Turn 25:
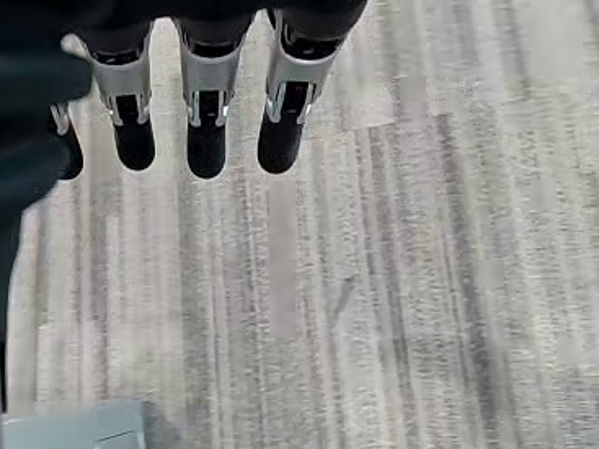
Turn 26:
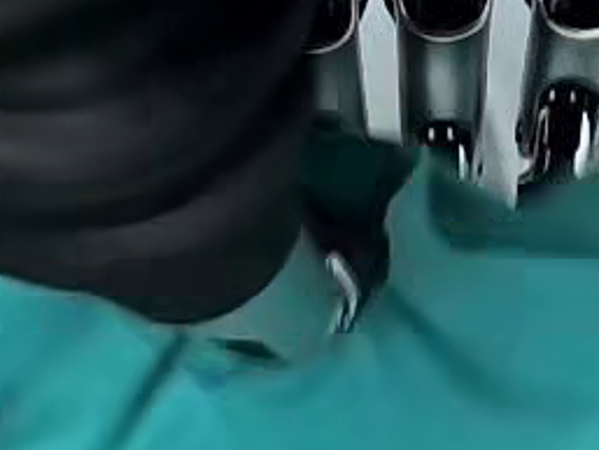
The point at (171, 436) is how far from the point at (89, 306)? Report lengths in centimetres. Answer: 2.3cm
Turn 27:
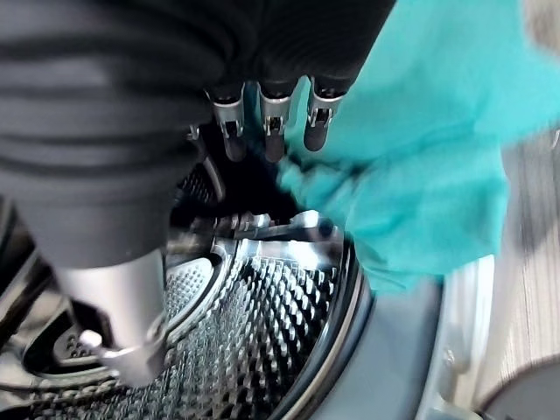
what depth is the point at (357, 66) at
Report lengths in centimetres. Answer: 8.7cm
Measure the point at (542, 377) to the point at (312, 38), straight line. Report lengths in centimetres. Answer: 28.0cm
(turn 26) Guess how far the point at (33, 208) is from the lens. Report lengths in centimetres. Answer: 6.8cm
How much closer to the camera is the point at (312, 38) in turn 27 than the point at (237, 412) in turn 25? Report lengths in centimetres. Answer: 43.7cm
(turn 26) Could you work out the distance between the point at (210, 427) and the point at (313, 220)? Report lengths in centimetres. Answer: 3.7cm
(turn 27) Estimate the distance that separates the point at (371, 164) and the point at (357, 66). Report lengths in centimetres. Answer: 11.1cm
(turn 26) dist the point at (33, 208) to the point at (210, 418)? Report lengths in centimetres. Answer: 5.6cm
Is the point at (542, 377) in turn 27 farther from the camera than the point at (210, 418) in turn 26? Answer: yes
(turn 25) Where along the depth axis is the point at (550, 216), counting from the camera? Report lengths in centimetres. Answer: 53.0cm
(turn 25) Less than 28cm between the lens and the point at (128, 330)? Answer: no
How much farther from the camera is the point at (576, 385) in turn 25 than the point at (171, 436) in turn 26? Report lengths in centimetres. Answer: 37.3cm
